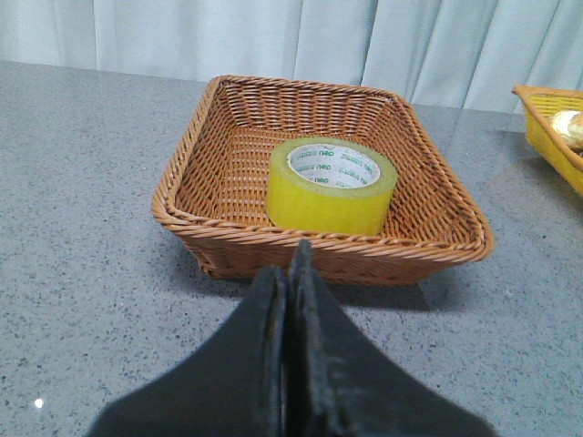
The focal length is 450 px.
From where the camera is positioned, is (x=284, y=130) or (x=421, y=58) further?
(x=421, y=58)

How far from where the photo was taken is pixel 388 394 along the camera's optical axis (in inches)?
2.54

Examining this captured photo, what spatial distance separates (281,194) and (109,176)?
195 millimetres

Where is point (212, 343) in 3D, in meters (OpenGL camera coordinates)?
(-0.014, -0.026, -0.080)

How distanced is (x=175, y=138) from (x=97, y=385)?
0.34 meters

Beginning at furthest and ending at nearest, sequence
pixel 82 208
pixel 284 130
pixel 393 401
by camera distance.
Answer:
pixel 284 130 > pixel 82 208 > pixel 393 401

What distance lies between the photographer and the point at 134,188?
0.43 meters

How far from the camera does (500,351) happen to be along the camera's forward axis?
1.025 ft

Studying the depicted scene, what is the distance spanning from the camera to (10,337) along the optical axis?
27.5 cm

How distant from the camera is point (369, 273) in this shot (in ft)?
1.07

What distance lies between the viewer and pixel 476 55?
75.2 centimetres

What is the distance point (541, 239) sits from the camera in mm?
445

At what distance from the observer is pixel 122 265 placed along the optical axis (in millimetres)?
341

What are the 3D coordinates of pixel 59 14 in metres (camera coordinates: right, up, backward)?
(-0.347, 0.275, -0.672)

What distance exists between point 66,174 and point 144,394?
435 millimetres

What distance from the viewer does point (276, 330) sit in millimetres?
94

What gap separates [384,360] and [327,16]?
69.1cm

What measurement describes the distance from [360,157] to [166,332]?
8.89 inches

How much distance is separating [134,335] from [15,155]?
0.936 ft

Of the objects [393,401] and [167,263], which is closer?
[393,401]

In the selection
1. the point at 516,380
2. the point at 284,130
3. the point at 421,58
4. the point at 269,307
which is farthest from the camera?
the point at 421,58

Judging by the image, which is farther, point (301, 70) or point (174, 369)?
point (301, 70)

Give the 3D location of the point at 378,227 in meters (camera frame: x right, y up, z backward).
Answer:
(0.072, -0.024, -0.373)
